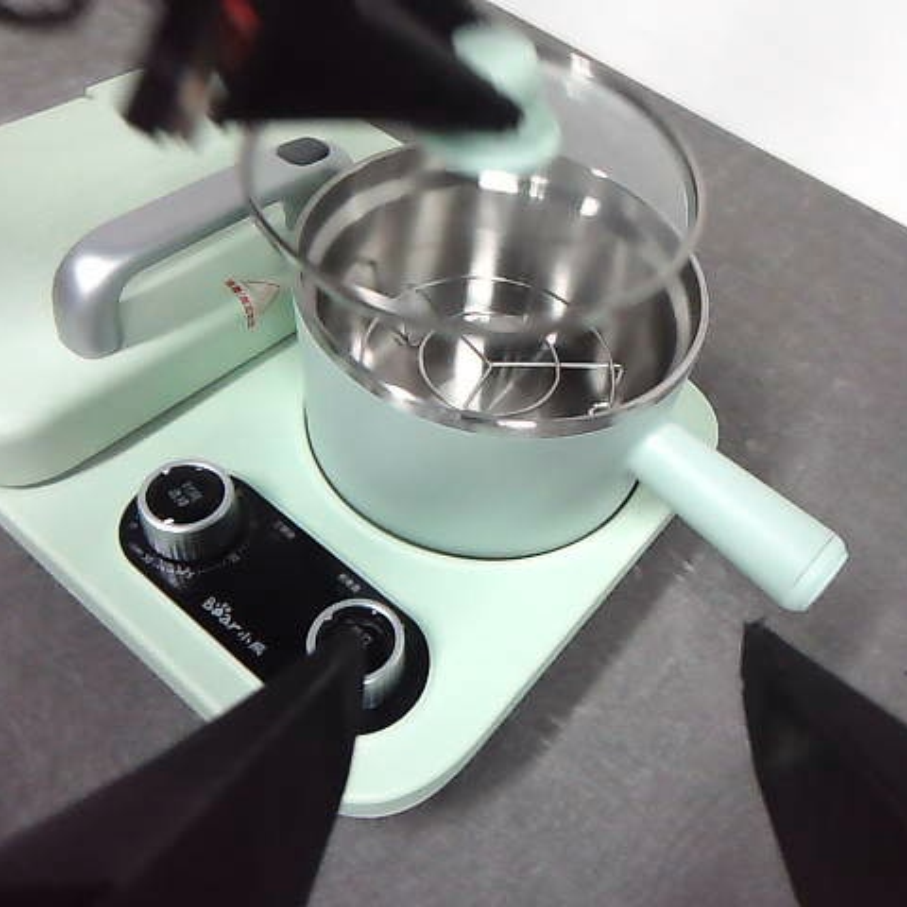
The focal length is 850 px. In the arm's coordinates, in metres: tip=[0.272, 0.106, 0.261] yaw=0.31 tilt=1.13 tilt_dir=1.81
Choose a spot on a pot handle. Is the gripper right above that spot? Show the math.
Pot handle: pixel (787, 552)
Where the gripper would land: below the picture
Gap right in the picture ≈ 0.097 m
Gap up in the picture ≈ 0.112 m
Picture right, in the arm's axes = (cos(yaw), sin(yaw)) = (cos(0.31), sin(0.31)) = (0.952, 0.305)
Picture up, in the arm's axes = (-sin(yaw), cos(yaw)) = (-0.305, 0.952)
Move = gap right · picture right + gap up · picture up = 0.097 · (0.952, 0.305) + 0.112 · (-0.305, 0.952) = (0.058, 0.136) m
Target = tip + move = (0.272, 0.106) + (0.058, 0.136) = (0.330, 0.242) m
Distance to move = √(0.058² + 0.136²) = 0.148 m
Lined up (within 0.02 m)? 0.148 ≥ 0.02, so no
